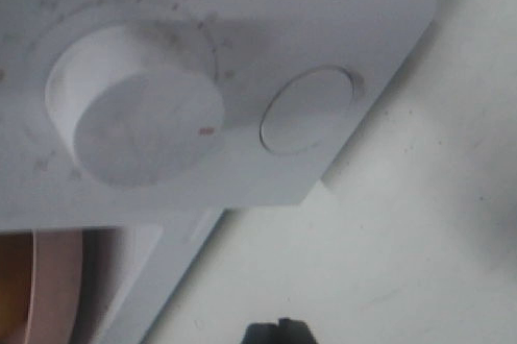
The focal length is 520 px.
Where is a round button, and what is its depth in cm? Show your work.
Position in the image: (308, 108)
Opposite edges: (269, 149), (345, 73)
Apparent size = sqrt((345 - 269)^2 + (149 - 73)^2) = 107 px
Real size ≈ 3.4 cm
Distance from the camera = focal length * real size / apparent size = 520 * 3.4 / 107 = 16.5 cm
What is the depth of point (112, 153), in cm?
12.0
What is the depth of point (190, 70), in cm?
11.5
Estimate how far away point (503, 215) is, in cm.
16.9
